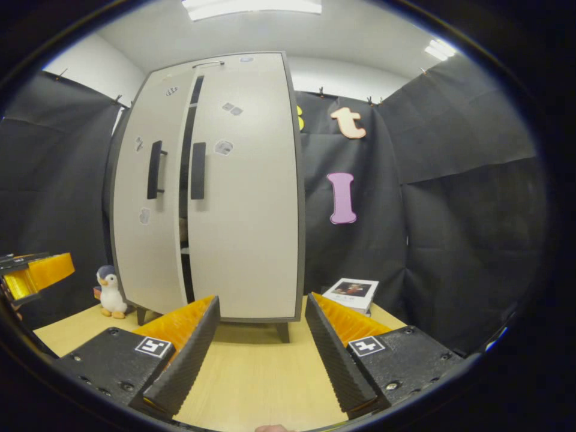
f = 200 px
how far the spot at pixel (381, 303) from the shoe cabinet at pixel (240, 204)
1.136 m
Please tell me the depth of the shoe cabinet at pixel (240, 204) as seen from the camera.
0.399 m
Compared with the spot at pixel (405, 312), is the spot at pixel (218, 124) closer to the camera? Reply YES or NO.
YES
The spot at pixel (381, 303) vs the spot at pixel (287, 263): is the first one farther from the camera? Reply YES or NO.
YES
